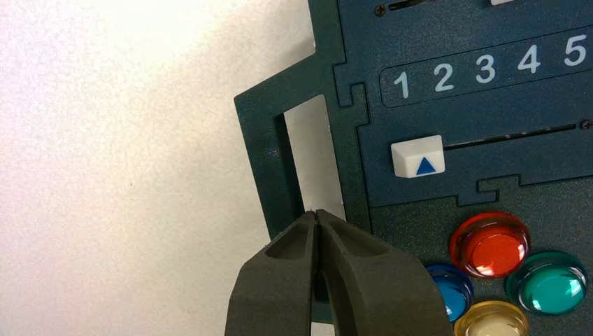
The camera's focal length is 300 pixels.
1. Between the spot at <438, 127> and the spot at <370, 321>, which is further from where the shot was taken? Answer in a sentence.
The spot at <438, 127> is the farther one.
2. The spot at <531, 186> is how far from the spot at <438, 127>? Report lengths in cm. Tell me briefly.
Best guess: 4.8 centimetres.
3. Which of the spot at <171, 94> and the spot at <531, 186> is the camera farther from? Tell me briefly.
Looks like the spot at <171, 94>.
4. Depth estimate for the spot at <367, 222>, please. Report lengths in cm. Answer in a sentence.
I'd say 13.5 centimetres.
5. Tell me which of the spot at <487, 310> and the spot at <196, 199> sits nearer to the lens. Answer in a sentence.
The closer one is the spot at <487, 310>.
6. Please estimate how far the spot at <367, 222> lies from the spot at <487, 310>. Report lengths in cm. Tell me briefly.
Close to 7.5 centimetres.
